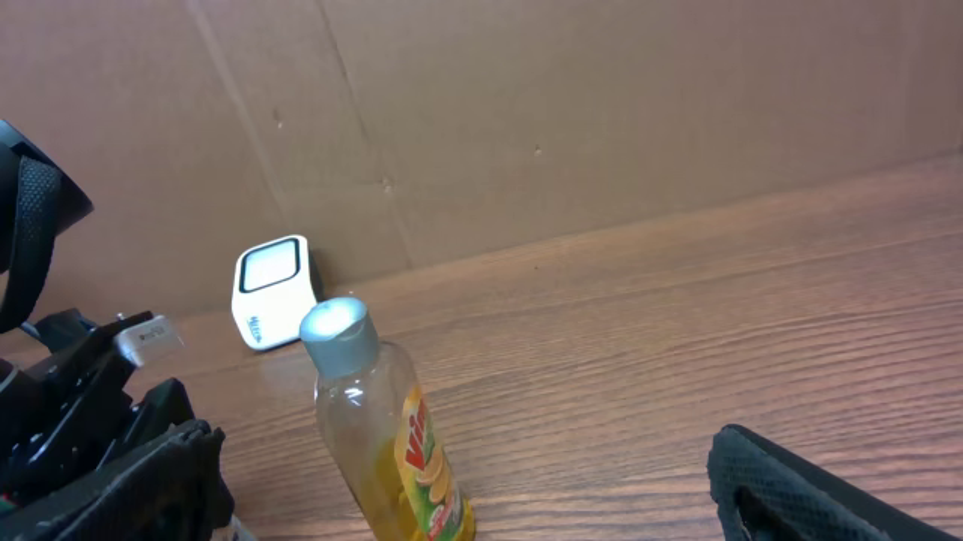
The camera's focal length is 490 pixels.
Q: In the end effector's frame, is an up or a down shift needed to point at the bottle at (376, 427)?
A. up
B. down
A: B
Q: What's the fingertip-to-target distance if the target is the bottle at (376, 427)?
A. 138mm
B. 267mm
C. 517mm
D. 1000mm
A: A
